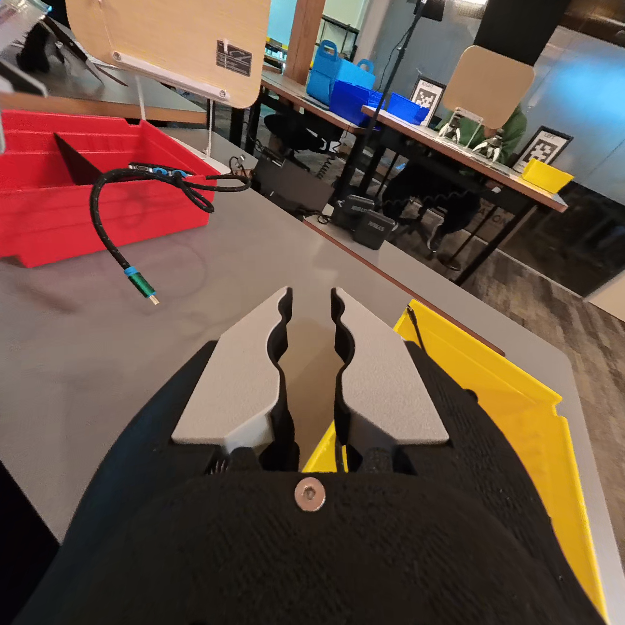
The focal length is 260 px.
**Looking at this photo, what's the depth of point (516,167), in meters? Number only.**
2.039

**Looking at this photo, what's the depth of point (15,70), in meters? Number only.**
0.167

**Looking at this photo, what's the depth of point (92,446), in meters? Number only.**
0.228

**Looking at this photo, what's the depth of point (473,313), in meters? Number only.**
0.606

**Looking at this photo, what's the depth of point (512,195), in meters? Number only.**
1.390

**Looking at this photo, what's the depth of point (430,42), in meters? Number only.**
2.926

